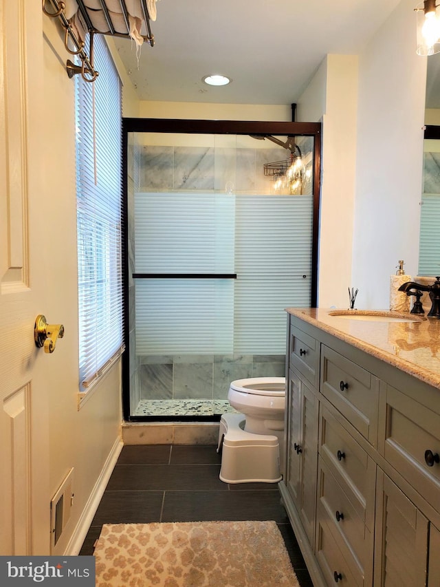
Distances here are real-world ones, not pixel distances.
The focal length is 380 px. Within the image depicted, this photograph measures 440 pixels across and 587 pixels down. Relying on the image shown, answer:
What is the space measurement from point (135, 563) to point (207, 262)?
72.4 inches

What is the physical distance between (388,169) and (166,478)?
2082 mm

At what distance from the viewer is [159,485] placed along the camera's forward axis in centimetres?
207

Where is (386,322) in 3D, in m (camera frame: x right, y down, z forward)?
(0.59, 0.10, 1.36)

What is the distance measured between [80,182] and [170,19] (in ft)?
3.76

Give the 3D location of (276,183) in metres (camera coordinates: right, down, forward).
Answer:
(0.42, -0.81, 2.80)

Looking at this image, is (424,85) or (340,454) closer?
(340,454)

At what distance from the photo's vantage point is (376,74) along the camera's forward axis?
2166 millimetres

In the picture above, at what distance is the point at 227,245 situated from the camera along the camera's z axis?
278cm

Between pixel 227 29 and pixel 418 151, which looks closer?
pixel 418 151

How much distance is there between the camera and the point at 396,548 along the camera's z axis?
2.61 ft

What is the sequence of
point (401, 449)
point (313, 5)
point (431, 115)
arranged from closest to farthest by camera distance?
point (401, 449)
point (431, 115)
point (313, 5)

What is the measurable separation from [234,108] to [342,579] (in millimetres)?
3114

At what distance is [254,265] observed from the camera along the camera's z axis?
2793 millimetres

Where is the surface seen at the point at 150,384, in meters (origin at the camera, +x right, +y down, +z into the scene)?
(-0.53, 0.69, 2.89)

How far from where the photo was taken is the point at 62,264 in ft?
4.50

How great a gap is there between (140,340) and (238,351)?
28.9 inches

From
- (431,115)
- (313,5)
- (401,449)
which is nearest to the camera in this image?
(401,449)

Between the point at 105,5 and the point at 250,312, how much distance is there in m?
2.00

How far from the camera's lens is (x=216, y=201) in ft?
9.07

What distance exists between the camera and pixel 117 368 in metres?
2.46

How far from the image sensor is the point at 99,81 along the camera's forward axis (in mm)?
1885
